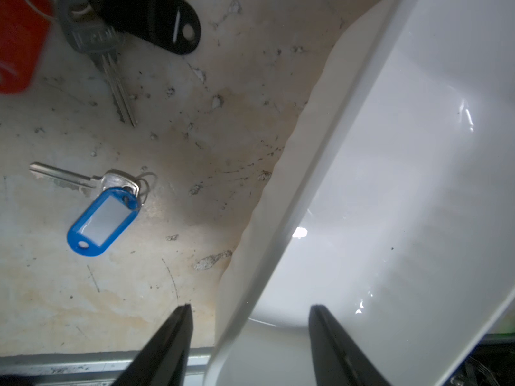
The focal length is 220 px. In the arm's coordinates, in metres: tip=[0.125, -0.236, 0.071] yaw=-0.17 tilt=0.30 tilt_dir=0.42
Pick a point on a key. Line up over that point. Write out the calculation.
Key: pixel (89, 185)
Where the gripper would land: (238, 249)
Error right in the picture ≈ -0.082 m
Error up in the picture ≈ 0.044 m
Picture right, in the arm's axes = (cos(yaw), sin(yaw)) = (cos(-0.17), sin(-0.17)) = (0.986, -0.169)
Picture up, in the arm's axes = (-sin(yaw), cos(yaw)) = (0.169, 0.986)
Move = error right × picture right + error up × picture up = -0.082 × (0.986, -0.169) + 0.044 × (0.169, 0.986) = (-0.073, 0.057) m
New position = tip + move = (0.125, -0.236) + (-0.073, 0.057) = (0.052, -0.179) m
Distance to move = √((-0.073)² + 0.057²) = 0.093 m
Lined up before moving (within 0.02 m)? 0.093 ≥ 0.02, so no
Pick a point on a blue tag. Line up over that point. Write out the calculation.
Blue tag: pixel (111, 213)
Where the gripper would land: (238, 249)
Error right in the picture ≈ -0.073 m
Error up in the picture ≈ 0.028 m
Picture right, in the arm's axes = (cos(yaw), sin(yaw)) = (cos(-0.17), sin(-0.17)) = (0.986, -0.169)
Picture up, in the arm's axes = (-sin(yaw), cos(yaw)) = (0.169, 0.986)
Move = error right × picture right + error up × picture up = -0.073 × (0.986, -0.169) + 0.028 × (0.169, 0.986) = (-0.067, 0.040) m
New position = tip + move = (0.125, -0.236) + (-0.067, 0.040) = (0.058, -0.196) m
Distance to move = √((-0.067)² + 0.040²) = 0.078 m
Lined up before moving (within 0.02 m)? 0.078 ≥ 0.02, so no
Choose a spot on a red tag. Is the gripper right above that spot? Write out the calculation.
Red tag: pixel (8, 32)
Where the gripper would land: (238, 249)
Error right in the picture ≈ -0.098 m
Error up in the picture ≈ 0.112 m
Picture right, in the arm's axes = (cos(yaw), sin(yaw)) = (cos(-0.17), sin(-0.17)) = (0.986, -0.169)
Picture up, in the arm's axes = (-sin(yaw), cos(yaw)) = (0.169, 0.986)
Move = error right × picture right + error up × picture up = -0.098 × (0.986, -0.169) + 0.112 × (0.169, 0.986) = (-0.078, 0.127) m
New position = tip + move = (0.125, -0.236) + (-0.078, 0.127) = (0.047, -0.109) m
Distance to move = √((-0.078)² + 0.127²) = 0.149 m
Lined up (within 0.02 m)? 0.149 ≥ 0.02, so no
